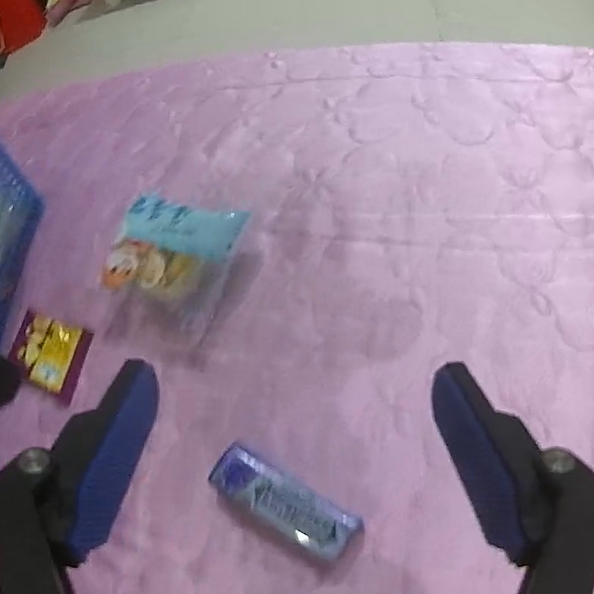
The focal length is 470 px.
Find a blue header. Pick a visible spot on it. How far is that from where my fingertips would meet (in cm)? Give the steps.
Where the fingertips would meet: pixel (298, 373), depth ~ 12.9 cm
Blue header: pixel (178, 254), depth ~ 27.4 cm
Forward = object depth - fingertip depth = 27.4 - 12.9 = 14.5 cm
Right of the fingertips ~ -7.1 cm
Down from the fingertips ~ -3.1 cm
Distance = sqrt(forward**2 + right**2 + down**2) = sqrt(14.5**2 + (-7.1)**2 + (-3.1)**2) = 16.4 cm
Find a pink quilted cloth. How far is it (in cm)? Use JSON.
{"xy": [557, 223], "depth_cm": 26.0}
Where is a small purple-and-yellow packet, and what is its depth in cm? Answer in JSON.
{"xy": [52, 356], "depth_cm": 29.1}
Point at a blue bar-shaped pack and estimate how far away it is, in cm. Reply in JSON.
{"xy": [284, 504], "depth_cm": 20.2}
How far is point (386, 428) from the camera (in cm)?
22.8
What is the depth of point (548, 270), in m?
0.247
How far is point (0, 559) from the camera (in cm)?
4.9
